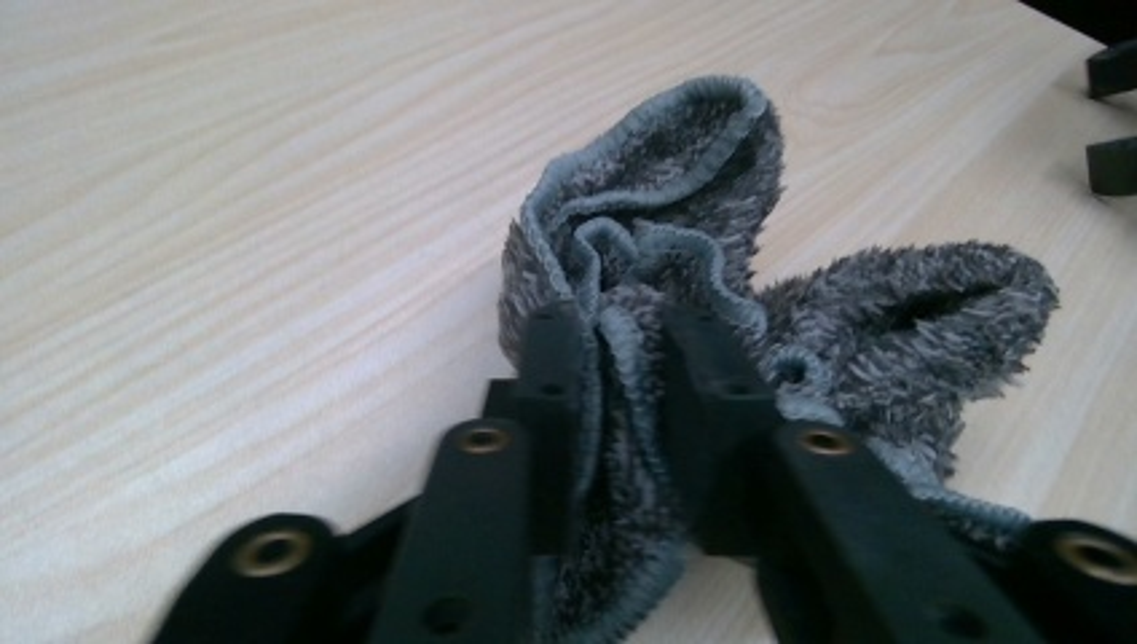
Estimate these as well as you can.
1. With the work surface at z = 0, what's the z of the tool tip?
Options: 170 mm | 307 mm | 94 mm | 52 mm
52 mm
